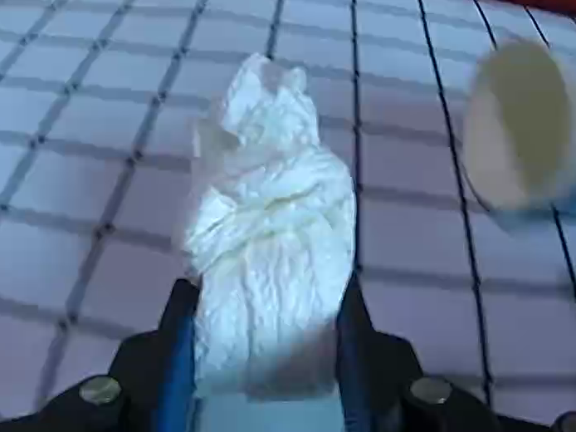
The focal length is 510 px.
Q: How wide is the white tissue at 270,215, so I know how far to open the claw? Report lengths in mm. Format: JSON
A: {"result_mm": 39}
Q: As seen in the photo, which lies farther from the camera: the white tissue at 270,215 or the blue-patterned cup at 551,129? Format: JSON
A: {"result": "blue-patterned cup"}
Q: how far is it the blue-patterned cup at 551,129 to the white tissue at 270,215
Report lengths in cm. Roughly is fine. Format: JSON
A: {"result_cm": 11}
